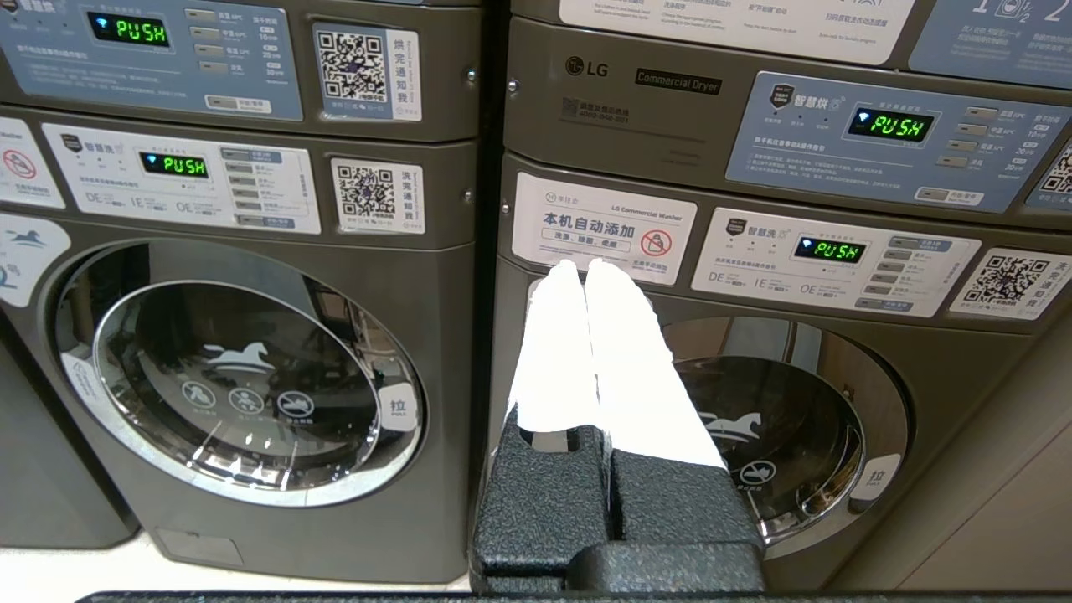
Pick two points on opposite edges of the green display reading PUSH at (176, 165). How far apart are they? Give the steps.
True span ≈ 7.1 cm
Endpoints: (141, 162), (206, 168)
Apparent span = √((206 − 141)² + (168 − 162)²) = 65 px
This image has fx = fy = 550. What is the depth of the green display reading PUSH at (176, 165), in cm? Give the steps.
Distance from the camera = focal length × true span / apparent span = 550 × 7.1 / 65 = 60.1 cm
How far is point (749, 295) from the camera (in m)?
0.647
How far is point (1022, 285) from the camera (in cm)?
62.5
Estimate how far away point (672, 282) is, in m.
0.645
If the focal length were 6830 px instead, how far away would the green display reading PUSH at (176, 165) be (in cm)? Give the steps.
Distance from the camera = focal length × true span / apparent span = 6830 × 7.1 / 65 = 746.0 cm
